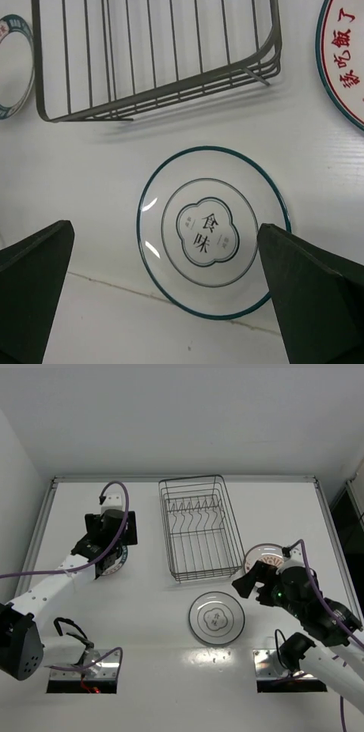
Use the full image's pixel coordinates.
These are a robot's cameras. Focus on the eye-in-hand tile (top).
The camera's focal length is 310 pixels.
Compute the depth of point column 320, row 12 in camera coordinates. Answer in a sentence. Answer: Point column 320, row 12 sits about 28.7 centimetres away.
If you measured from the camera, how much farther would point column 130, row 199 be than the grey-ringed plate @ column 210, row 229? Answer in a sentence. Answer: Point column 130, row 199 is farther by 5.9 centimetres.
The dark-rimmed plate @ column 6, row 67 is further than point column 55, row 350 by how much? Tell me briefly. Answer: Around 7.3 centimetres, I think.
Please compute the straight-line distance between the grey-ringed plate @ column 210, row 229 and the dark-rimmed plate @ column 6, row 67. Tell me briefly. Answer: approx 48.0 centimetres
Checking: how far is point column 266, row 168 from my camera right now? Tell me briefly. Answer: 31.2 centimetres from the camera.
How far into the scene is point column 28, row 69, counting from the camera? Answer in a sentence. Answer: It's roughly 51.1 centimetres from the lens.
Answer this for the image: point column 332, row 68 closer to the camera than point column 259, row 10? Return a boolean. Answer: True
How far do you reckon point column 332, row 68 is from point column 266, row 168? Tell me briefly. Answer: Approximately 10.4 centimetres.
